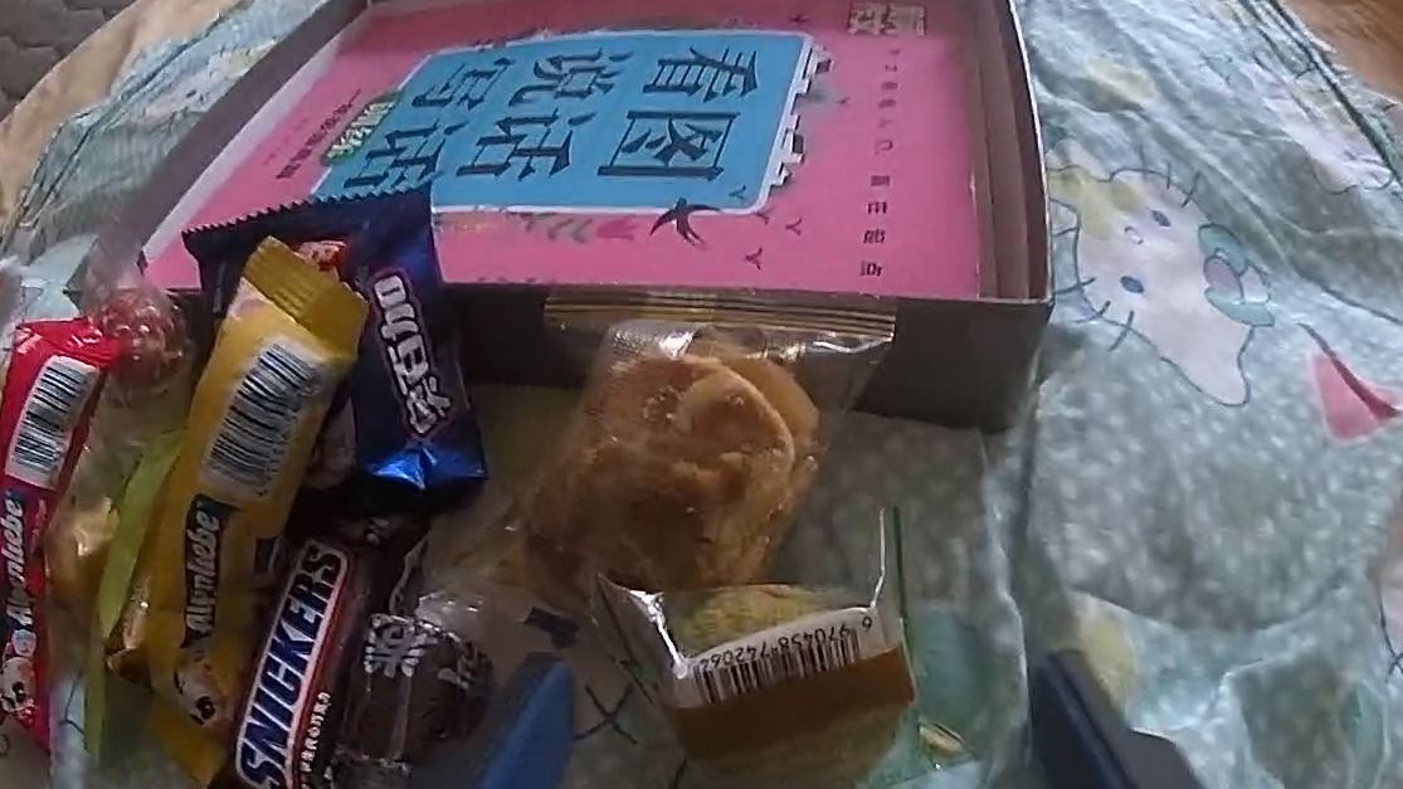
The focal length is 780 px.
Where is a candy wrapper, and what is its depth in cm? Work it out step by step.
Location: (686, 457)
Edge pixels: (585, 390), (801, 502)
Size in the image = √((801 - 585)² + (502 - 390)²) = 243 px
Physical size ≈ 4.2 cm
Depth = focal length × physical size / size in the image = 780 × 4.2 / 243 = 13.5 cm
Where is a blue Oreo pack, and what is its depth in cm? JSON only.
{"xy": [399, 423], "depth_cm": 13.8}
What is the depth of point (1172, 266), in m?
0.199
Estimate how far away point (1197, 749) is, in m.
0.117
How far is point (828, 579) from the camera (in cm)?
14.6
